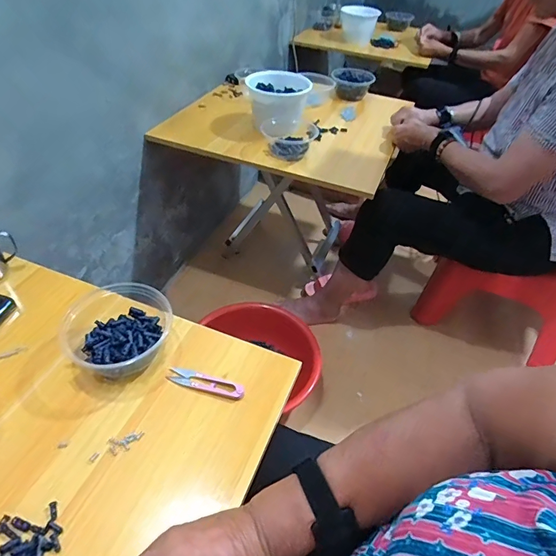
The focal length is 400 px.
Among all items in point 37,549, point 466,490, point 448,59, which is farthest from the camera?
point 448,59

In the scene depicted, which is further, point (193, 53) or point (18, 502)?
point (193, 53)

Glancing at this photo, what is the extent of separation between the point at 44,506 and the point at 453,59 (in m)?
1.814

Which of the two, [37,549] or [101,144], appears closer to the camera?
[37,549]

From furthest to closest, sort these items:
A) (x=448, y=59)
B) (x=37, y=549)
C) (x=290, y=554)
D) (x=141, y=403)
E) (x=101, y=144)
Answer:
1. (x=448, y=59)
2. (x=101, y=144)
3. (x=141, y=403)
4. (x=37, y=549)
5. (x=290, y=554)

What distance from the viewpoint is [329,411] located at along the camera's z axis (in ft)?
3.546

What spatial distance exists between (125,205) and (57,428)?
2.225 ft

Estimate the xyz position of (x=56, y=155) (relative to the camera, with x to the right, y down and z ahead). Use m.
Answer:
(-0.454, -0.251, 0.825)

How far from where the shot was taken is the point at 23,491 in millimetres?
423

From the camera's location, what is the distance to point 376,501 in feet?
1.038

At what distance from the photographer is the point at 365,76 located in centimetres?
119.0

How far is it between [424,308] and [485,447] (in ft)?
3.206

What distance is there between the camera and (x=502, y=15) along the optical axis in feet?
4.686

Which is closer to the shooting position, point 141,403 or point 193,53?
point 141,403

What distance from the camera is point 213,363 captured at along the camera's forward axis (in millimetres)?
546

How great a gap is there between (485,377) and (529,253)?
776 millimetres

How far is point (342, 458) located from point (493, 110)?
3.630 feet

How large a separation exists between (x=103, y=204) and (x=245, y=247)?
654 millimetres

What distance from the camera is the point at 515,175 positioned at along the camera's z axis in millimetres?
856

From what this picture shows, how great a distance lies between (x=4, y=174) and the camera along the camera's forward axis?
29.46 inches

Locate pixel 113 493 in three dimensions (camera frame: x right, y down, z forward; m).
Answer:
(-0.176, 0.230, 0.430)

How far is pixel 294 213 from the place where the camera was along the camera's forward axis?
5.207ft

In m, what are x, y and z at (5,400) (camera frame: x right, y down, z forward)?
(-0.334, 0.150, 0.493)
